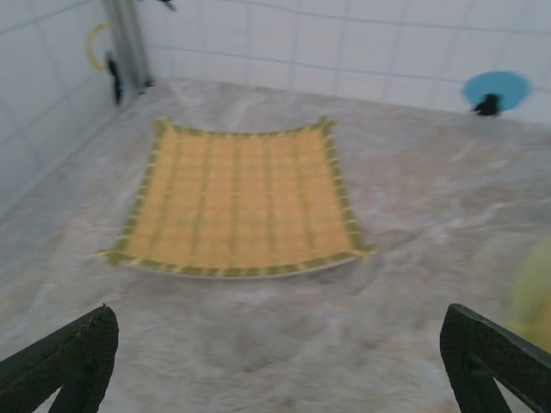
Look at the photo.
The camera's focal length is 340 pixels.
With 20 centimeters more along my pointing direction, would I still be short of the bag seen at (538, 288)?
no
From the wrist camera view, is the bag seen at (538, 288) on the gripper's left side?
no
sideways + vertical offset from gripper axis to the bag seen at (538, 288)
22.2 centimeters right and 11.8 centimeters down
